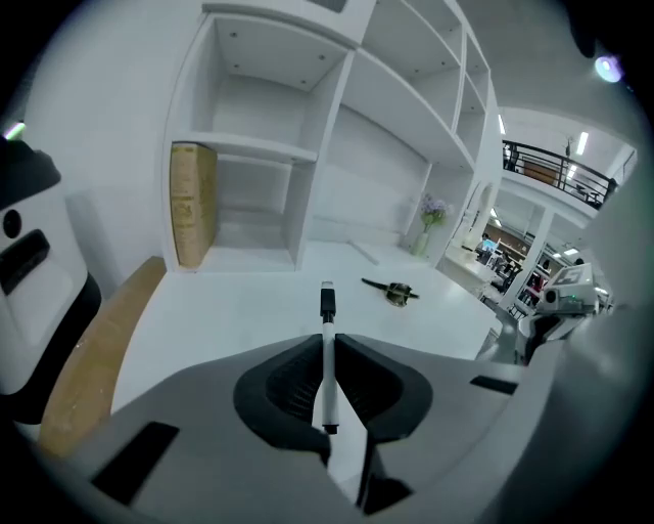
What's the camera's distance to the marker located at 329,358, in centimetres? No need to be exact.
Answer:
10 centimetres from the camera.
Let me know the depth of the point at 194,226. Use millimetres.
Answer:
The camera is 239 millimetres from the point at 194,226.
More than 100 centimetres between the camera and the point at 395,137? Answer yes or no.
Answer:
no
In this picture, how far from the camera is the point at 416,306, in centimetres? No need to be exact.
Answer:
Roughly 38 centimetres from the viewpoint.
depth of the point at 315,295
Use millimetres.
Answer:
It's 324 millimetres away.
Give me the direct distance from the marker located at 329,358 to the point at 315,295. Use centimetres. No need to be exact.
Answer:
Best guess: 23 centimetres.
